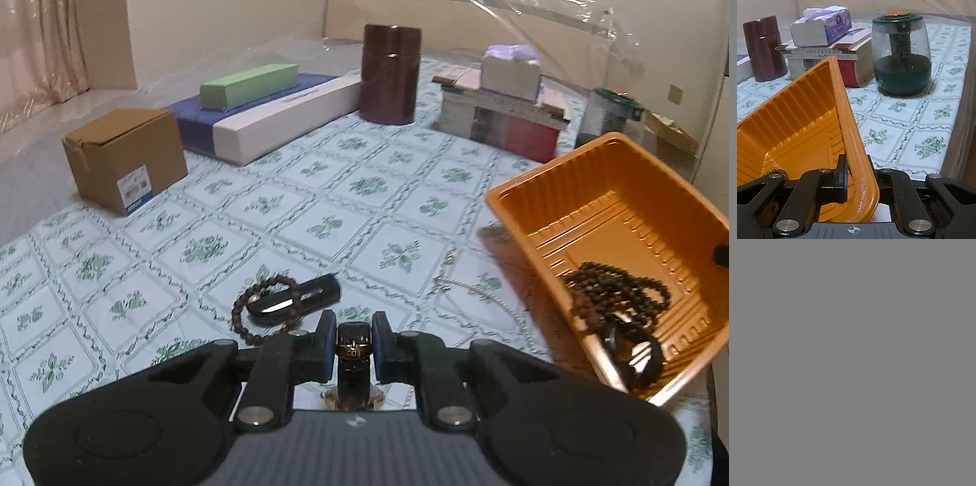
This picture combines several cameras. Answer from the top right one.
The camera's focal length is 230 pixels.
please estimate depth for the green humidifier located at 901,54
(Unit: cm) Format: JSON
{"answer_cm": 42}
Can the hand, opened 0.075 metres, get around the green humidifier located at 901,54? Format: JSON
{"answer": false}
